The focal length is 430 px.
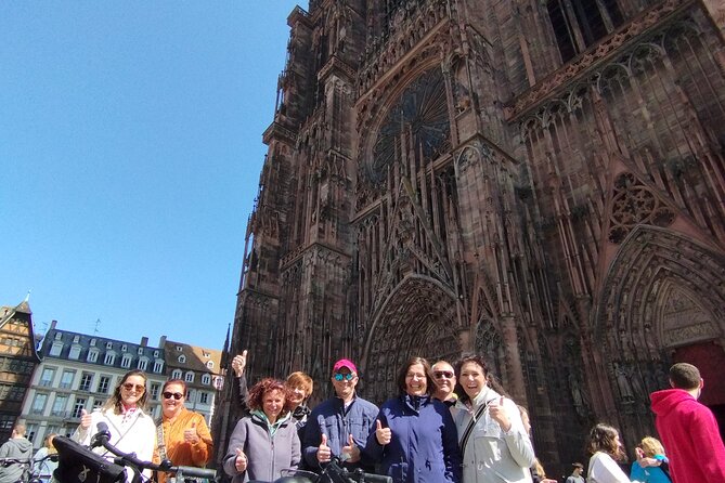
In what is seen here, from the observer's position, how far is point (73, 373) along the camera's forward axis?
113 ft

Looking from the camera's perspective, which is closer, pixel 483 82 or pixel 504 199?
pixel 504 199

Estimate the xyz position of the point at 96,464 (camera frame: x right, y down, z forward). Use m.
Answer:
(-1.22, 1.02, 1.97)

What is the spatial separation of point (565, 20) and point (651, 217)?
24.7ft

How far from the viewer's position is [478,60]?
1246 cm

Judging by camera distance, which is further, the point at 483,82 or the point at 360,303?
the point at 360,303

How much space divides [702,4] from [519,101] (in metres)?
4.39

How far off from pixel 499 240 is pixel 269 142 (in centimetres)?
1725

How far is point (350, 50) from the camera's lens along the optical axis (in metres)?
21.6

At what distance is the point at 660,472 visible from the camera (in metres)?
3.67

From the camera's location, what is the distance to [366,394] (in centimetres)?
1259

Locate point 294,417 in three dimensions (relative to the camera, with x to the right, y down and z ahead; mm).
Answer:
(-605, 1561, 3801)

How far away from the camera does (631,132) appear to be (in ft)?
30.7

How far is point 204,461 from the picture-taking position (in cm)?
328

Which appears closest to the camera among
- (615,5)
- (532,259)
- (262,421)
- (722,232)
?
(262,421)

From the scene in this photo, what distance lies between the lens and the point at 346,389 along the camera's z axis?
328 centimetres

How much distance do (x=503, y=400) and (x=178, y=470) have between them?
5.86ft

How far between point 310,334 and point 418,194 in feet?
18.8

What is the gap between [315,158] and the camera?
18.1 meters

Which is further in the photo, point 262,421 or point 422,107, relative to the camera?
point 422,107

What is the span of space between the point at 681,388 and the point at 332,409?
244cm

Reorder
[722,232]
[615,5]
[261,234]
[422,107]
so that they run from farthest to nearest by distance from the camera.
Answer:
[261,234] > [422,107] > [615,5] > [722,232]

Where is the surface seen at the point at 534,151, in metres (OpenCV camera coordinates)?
(4.54, -2.39, 11.30)
